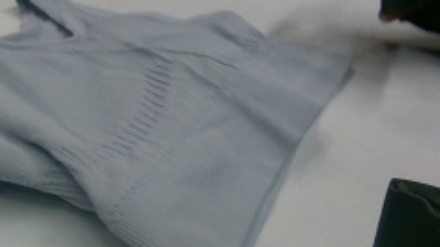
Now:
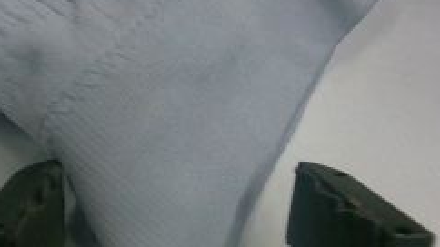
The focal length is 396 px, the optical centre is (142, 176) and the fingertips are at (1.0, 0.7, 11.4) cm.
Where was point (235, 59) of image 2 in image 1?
[221, 171]
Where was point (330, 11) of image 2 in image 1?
[277, 142]
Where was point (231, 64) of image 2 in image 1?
[219, 174]
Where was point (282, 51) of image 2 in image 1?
[250, 166]
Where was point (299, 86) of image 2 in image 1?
[264, 184]
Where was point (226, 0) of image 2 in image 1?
[212, 141]
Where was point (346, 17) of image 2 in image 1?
[287, 145]
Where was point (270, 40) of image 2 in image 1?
[242, 160]
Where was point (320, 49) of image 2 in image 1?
[275, 164]
